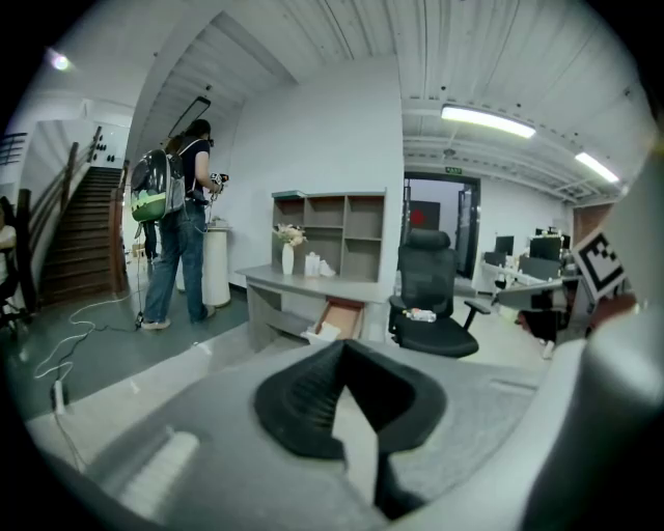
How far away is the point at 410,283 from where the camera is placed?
3.833 ft

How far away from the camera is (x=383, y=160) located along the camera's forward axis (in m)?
0.952

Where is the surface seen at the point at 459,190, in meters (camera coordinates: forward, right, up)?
(3.050, 2.976, 1.775)

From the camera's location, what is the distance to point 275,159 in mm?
1250

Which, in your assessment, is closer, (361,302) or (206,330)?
(361,302)

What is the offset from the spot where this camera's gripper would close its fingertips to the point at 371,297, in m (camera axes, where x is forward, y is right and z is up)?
(0.602, 0.155, -0.107)

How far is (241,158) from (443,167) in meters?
3.229

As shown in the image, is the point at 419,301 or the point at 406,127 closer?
the point at 419,301

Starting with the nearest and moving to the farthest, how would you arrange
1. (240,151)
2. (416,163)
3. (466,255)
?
(240,151)
(416,163)
(466,255)

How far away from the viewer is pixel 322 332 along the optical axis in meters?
0.686

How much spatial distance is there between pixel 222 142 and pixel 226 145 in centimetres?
15.9

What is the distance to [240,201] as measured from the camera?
57.70 inches

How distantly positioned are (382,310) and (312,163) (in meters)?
1.261

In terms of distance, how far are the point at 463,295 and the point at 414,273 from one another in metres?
2.508

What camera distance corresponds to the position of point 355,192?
937 mm

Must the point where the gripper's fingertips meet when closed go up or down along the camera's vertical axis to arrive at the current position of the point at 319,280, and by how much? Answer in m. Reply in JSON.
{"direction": "down", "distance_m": 0.053}

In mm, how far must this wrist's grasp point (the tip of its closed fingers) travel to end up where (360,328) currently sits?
685

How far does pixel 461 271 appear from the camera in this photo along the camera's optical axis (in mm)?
3060

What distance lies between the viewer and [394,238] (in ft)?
3.284

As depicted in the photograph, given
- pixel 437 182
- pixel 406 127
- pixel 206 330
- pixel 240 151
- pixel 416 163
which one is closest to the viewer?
pixel 206 330

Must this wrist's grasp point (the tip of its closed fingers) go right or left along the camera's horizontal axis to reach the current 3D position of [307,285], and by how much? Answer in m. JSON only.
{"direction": "left", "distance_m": 0.165}

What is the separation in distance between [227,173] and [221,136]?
0.730m

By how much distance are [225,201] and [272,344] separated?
1.658 m

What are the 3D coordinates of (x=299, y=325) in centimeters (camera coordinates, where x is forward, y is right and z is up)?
(116.9, -29.7, -49.2)

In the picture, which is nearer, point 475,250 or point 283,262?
point 283,262

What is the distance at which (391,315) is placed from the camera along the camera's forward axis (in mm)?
964

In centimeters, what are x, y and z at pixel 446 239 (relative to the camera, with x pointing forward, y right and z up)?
(112.3, 89.6, 19.5)
